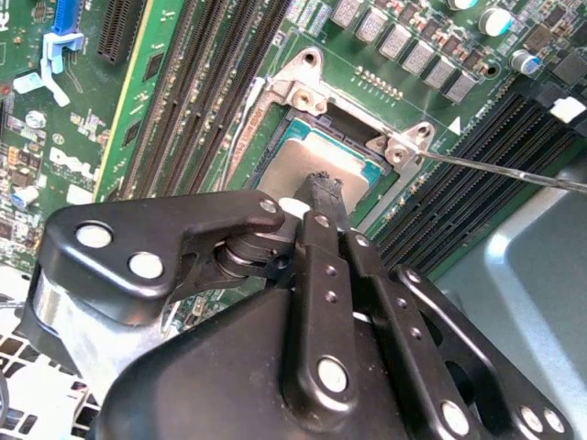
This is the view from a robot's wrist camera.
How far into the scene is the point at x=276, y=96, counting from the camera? 14.7 cm.
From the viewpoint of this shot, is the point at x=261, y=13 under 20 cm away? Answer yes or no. Yes.
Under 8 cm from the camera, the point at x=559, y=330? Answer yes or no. No.
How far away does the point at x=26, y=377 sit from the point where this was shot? 23.4 cm.
